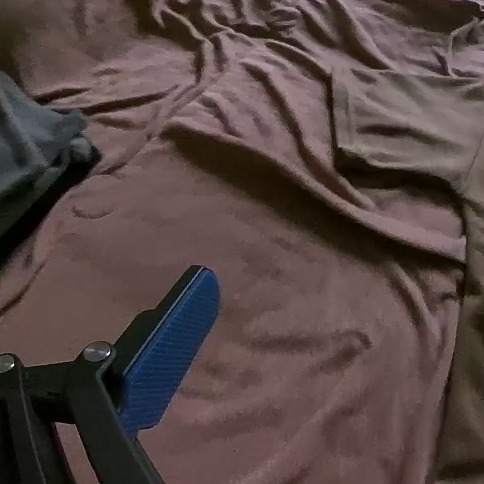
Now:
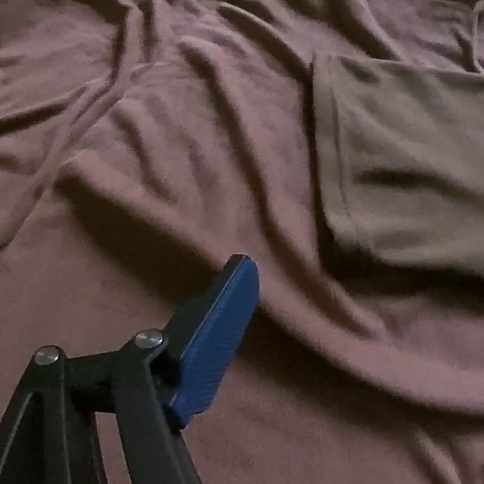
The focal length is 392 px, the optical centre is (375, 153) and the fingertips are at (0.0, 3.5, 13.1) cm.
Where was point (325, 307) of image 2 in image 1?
[335, 189]
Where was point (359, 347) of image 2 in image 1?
[355, 209]
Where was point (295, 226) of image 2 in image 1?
[319, 151]
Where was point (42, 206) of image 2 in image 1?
[151, 144]
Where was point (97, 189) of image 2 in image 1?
[196, 132]
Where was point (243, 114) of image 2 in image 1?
[287, 99]
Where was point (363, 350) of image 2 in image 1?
[358, 211]
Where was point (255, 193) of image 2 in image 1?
[295, 136]
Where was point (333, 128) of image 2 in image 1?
[344, 105]
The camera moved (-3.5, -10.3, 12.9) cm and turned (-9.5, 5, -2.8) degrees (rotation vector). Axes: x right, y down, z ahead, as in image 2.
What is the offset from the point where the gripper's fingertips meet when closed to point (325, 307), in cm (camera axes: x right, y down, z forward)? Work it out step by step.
In image 1: (335, 189)
Lens distortion: significant, but it mostly cancels in the depth
Without the rotation = (335, 189) rotated by (9.5, -5, 2.8) degrees = (300, 121)
Disparity in y = 121 − 307 = -186 px
Pixels from centre = 121 − 153 = -32 px
Depth = (focal length × move down − pixels from centre × move ahead) ÷ disparity = (392 × (-10.3) − (-32) × 12.9) ÷ (-186) = (-4037.6 − (-412.8)) ÷ (-186) = -3624.8 ÷ (-186) = 19.5 cm
Right of the camera ≈ -2.6 cm
Down from the camera ≈ 8.1 cm
From the fingertips = (right, down, depth) − fingertips = (-2.6, 8.1, 19.5) − (0.0, 3.5, 13.1) = (-2.6, 4.6, 6.4) cm
Would closing now pinch that exact spot? no
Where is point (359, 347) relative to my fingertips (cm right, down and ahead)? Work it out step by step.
In image 1: (355, 209)
Lens distortion: too large to triangulate
Depth by eye ≈ 17.2 cm
Right of the camera ≈ -0.8 cm
Down from the camera ≈ 9.3 cm
From the fingertips = (right, down, depth) − fingertips = (-0.8, 9.3, 17.2) − (0.0, 3.5, 13.1) = (-0.8, 5.8, 4.1) cm
Would closing now pinch that exact spot? no
